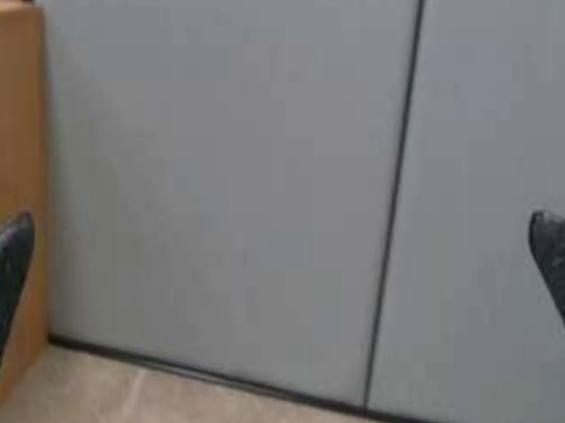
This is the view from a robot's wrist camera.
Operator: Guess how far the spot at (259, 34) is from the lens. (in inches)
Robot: 32.5 in
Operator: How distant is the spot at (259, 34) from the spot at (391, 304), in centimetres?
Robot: 37.2 cm
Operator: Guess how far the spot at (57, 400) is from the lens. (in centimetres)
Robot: 87.1 cm
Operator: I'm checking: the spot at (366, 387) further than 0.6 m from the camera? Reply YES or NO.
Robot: YES
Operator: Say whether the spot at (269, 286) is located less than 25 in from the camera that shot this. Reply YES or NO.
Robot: NO
